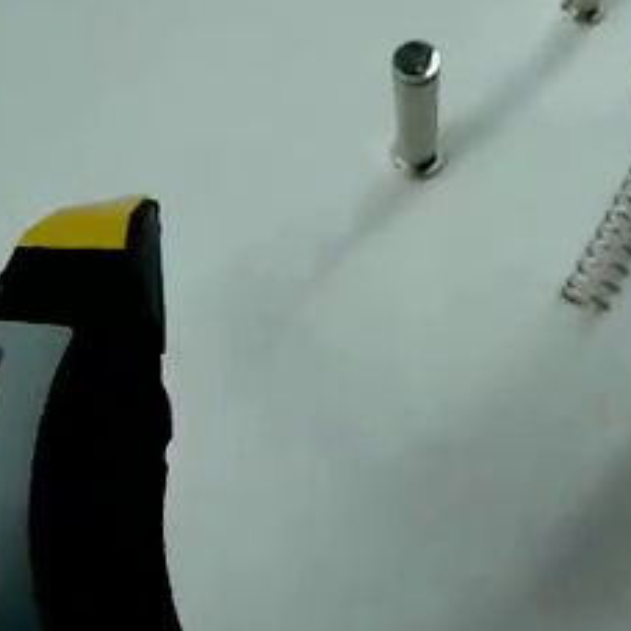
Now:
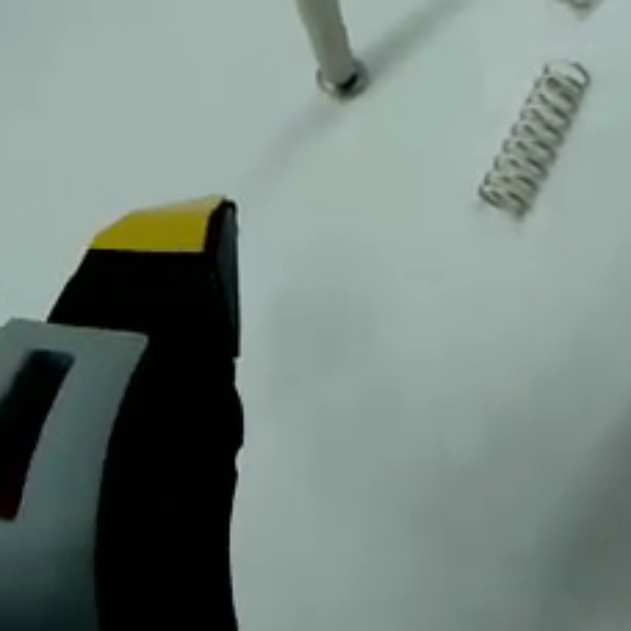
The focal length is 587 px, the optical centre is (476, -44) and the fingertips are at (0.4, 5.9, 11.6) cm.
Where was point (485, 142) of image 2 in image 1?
[568, 241]
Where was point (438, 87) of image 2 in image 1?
[519, 173]
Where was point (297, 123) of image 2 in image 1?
[367, 196]
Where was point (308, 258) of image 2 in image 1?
[378, 342]
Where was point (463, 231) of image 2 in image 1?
[543, 328]
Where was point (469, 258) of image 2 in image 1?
[548, 354]
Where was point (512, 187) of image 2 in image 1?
[595, 290]
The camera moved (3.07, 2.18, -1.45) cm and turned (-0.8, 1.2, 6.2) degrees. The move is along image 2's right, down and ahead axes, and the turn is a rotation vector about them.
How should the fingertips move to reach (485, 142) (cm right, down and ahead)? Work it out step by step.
In image 1: (568, 241)
Lens distortion: too large to triangulate
Estimated depth ~ 18.1 cm
Right of the camera ~ 0.3 cm
Down from the camera ~ 5.9 cm
From the fingertips = (right, down, depth) - fingertips = (0.3, 5.9, 18.1) - (0.4, 5.9, 11.6) = (-0.1, 0.0, 6.5) cm
If I closed now, would that point be between the fingertips? no
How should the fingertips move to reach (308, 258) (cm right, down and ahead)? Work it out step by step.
In image 1: (378, 342)
Lens distortion: too large to triangulate
Estimated depth ~ 15.2 cm
Right of the camera ~ -5.0 cm
Down from the camera ~ 8.9 cm
From the fingertips = (right, down, depth) - fingertips = (-5.0, 8.9, 15.2) - (0.4, 5.9, 11.6) = (-5.4, 3.0, 3.6) cm
If I closed now, would that point be between the fingertips? no
